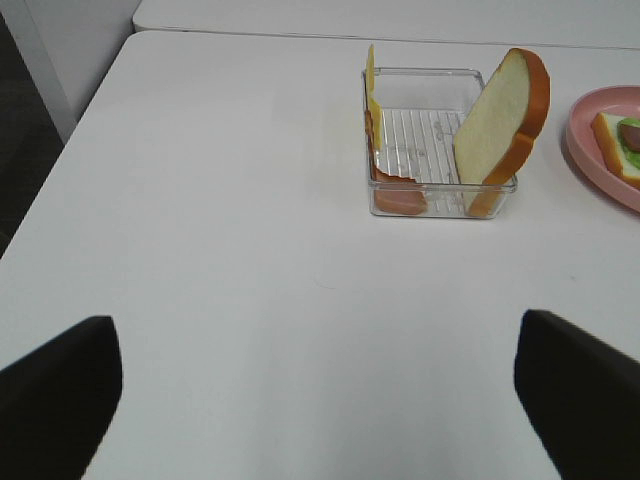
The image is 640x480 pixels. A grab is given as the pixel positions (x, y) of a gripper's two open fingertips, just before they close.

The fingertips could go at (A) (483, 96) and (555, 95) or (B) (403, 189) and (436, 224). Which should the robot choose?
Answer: A

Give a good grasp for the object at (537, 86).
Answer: [[355, 163], [381, 166]]

